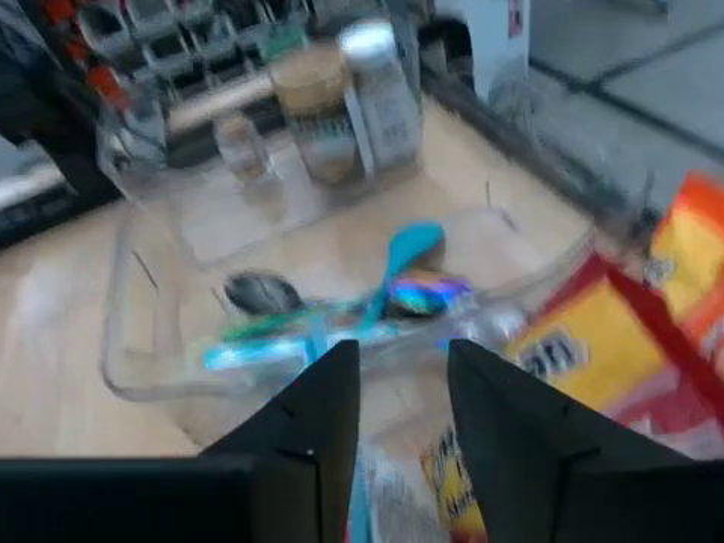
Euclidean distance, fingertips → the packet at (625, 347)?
~8.9 centimetres
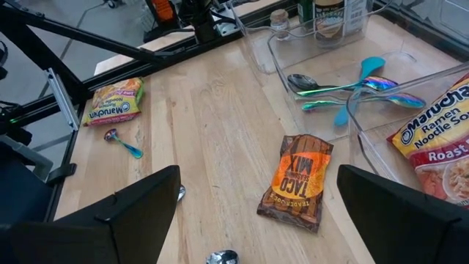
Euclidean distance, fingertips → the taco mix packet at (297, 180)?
~21.2 centimetres
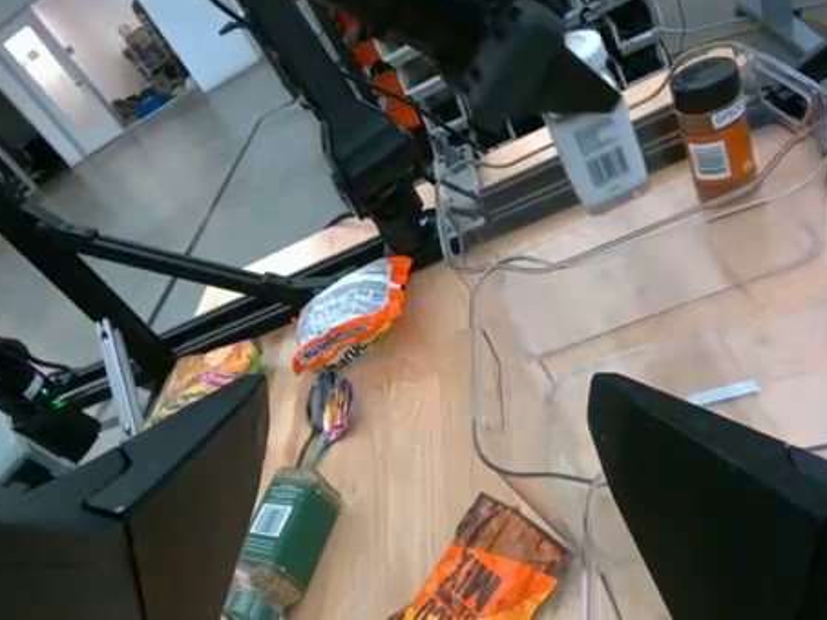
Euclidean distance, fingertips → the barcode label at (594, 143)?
~29.2 centimetres
